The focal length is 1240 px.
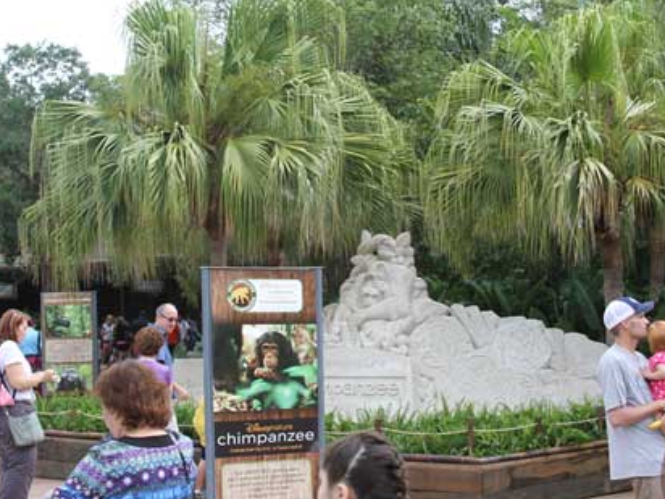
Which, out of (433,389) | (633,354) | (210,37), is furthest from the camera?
(210,37)

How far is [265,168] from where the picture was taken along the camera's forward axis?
13220mm

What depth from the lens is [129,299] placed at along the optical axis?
3699 centimetres

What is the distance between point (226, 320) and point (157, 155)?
5897 mm

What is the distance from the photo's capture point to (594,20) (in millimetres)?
12567

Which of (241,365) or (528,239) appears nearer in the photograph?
(241,365)

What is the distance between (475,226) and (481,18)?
11.2 metres

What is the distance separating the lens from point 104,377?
397 centimetres

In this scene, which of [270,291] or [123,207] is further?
[123,207]

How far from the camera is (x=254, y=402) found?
7387 millimetres

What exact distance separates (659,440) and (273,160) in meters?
7.40

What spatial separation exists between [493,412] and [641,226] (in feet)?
16.8

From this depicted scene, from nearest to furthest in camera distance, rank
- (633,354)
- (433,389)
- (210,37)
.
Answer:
(633,354) → (433,389) → (210,37)

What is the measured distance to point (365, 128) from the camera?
14.8 m

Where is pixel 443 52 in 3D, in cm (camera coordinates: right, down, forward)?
(210, -373, 2344)

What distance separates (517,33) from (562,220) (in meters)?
2.68

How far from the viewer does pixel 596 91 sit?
12.7 m

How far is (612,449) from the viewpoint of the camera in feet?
21.0

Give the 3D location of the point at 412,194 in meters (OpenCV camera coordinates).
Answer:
(1.04, -0.72, 16.15)

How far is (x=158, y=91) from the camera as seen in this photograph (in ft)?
44.8

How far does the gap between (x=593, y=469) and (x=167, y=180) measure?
5.22 m

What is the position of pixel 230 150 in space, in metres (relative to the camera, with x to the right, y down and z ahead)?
(-1.09, -1.05, 13.18)
